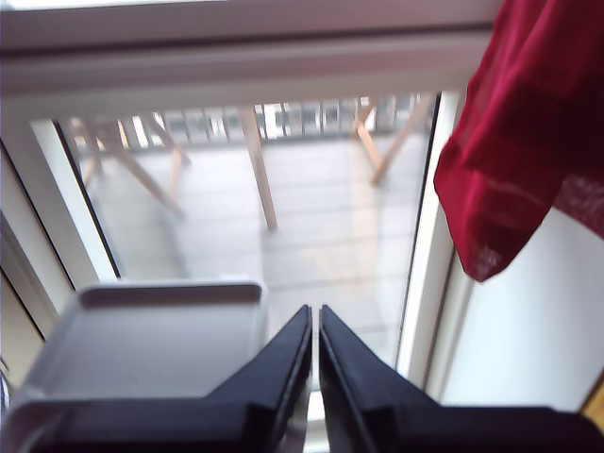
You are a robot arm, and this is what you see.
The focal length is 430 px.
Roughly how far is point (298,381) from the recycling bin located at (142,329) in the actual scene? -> 47.1 cm
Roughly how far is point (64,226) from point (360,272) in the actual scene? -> 56.7 cm
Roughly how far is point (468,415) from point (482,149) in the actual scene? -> 27.9 cm
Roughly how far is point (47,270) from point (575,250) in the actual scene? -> 74.5 cm
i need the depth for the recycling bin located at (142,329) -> 51.6 cm
